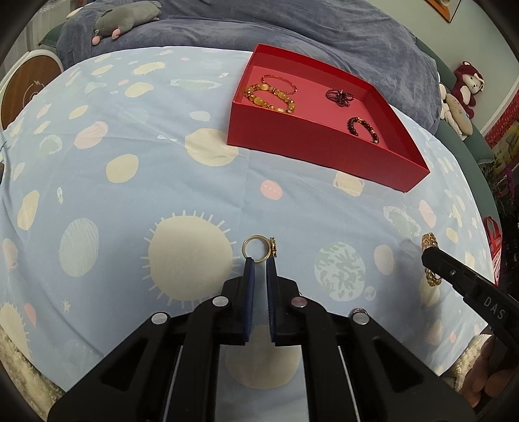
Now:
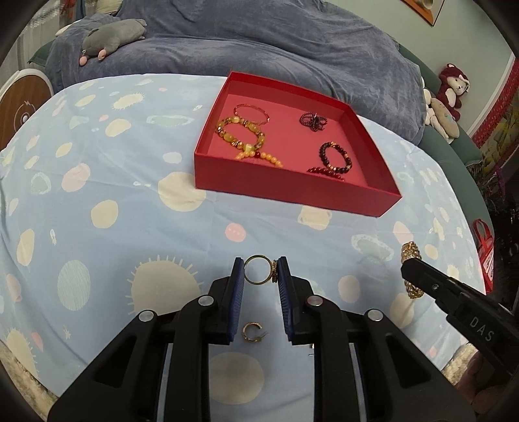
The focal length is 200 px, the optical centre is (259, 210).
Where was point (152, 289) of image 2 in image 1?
[175, 248]
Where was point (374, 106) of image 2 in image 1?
[391, 95]
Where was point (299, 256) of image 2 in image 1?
[336, 220]
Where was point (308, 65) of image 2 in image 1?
[327, 50]
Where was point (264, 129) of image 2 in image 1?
[292, 98]
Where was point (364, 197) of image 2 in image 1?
[396, 168]
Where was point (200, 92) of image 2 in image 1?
[224, 63]
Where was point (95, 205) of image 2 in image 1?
[111, 160]
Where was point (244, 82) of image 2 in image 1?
[270, 55]
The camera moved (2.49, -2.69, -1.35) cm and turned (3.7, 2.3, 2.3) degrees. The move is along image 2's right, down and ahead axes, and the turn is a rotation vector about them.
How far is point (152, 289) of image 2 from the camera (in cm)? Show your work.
Match in image 1: (175, 248)
Lens distortion: too large to triangulate
Estimated depth ≈ 13.7 cm
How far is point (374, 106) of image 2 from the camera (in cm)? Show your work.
Match in image 1: (391, 95)
Lens distortion: too large to triangulate
Estimated depth ≈ 78.8 cm
